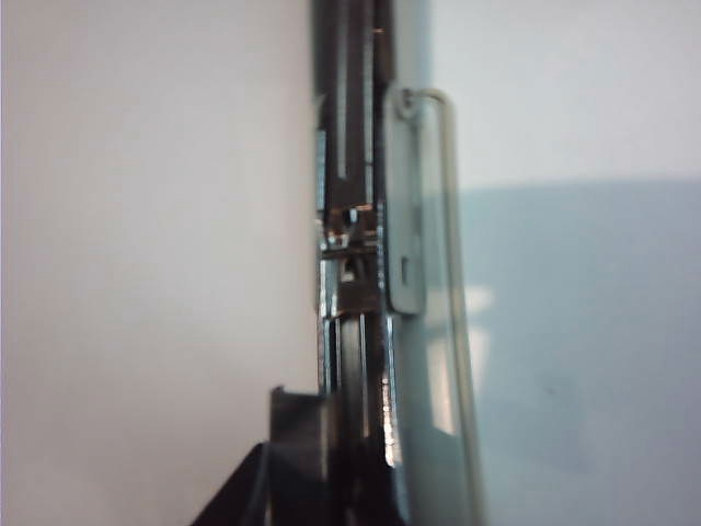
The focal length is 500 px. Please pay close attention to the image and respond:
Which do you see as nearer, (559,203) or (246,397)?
(559,203)

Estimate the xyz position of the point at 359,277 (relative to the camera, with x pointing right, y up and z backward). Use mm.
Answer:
(1, -3, -102)

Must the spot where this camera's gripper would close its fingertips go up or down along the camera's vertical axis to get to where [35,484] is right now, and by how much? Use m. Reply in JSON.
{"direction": "down", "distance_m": 0.039}

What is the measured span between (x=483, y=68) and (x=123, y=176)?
122 mm

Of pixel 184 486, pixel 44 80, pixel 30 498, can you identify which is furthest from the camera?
pixel 44 80

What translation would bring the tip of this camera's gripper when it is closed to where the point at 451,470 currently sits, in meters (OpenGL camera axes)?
(0.032, -0.013, -0.024)

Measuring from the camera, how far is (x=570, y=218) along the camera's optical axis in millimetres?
118

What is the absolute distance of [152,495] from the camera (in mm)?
151

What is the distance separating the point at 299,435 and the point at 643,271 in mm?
82

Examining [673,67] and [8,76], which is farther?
[8,76]

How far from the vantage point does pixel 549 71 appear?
0.123 metres

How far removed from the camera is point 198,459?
147 millimetres

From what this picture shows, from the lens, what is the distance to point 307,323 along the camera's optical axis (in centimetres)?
13.9

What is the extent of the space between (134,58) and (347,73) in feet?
0.345

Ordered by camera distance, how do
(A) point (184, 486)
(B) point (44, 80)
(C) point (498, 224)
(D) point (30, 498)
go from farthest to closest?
(B) point (44, 80) → (D) point (30, 498) → (A) point (184, 486) → (C) point (498, 224)

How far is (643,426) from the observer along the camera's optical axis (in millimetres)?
108

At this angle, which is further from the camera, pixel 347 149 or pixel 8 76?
pixel 8 76

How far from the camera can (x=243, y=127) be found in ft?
0.508

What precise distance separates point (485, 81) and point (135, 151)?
116 mm

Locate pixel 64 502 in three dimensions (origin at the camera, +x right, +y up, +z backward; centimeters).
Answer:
(-9.6, -7.9, -16.3)

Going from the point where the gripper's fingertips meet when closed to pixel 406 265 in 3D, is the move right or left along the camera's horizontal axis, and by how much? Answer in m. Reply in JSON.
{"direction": "right", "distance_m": 0.020}

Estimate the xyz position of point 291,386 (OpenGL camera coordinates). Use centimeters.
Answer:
(-1.8, -3.5, -13.9)

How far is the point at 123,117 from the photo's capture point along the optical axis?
17.4 cm

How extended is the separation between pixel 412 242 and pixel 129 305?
10.1cm

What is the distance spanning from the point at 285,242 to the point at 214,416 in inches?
2.17

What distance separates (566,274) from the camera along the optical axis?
0.117 meters

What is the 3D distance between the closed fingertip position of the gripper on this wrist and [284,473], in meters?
0.007
